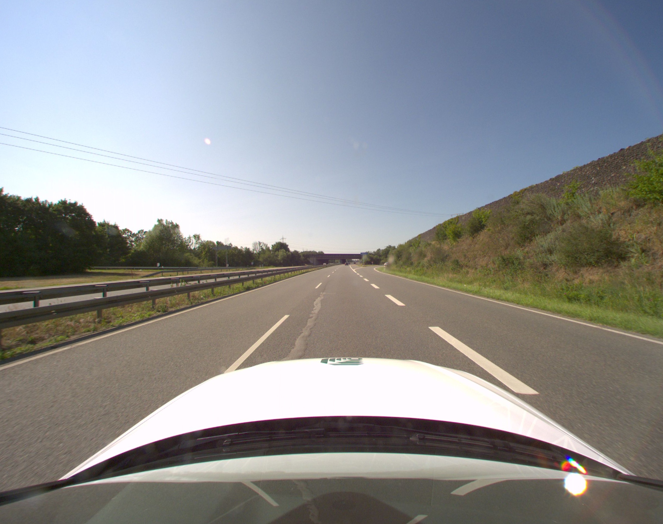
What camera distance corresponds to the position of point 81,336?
5.63m

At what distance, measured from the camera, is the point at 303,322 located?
653 centimetres

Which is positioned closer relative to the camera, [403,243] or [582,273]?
[582,273]

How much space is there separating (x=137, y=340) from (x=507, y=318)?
8881 millimetres

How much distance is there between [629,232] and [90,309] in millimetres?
18442

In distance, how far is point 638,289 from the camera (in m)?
8.14

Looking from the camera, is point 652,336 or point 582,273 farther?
point 582,273

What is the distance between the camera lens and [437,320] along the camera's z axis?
21.5 ft

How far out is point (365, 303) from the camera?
9.54m

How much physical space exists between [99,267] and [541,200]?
2547 inches

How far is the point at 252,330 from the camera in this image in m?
5.83

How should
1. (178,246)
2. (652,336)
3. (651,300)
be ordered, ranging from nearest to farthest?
1. (652,336)
2. (651,300)
3. (178,246)

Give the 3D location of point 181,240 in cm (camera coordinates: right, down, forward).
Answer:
(-4152, -596, 7176)

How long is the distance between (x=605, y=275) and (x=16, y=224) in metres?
53.6

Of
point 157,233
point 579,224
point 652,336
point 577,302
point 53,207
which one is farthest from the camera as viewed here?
point 157,233

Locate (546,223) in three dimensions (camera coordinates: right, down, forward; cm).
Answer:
(1359, -240, 1576)

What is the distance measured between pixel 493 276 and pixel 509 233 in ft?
11.2

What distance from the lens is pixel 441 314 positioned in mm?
7384

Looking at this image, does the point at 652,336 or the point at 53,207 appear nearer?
the point at 652,336

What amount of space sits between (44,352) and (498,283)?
1862 cm

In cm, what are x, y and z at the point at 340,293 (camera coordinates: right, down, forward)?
(47, 156, 1268)

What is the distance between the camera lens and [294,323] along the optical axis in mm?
6355

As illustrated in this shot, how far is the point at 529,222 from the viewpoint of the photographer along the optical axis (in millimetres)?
15312
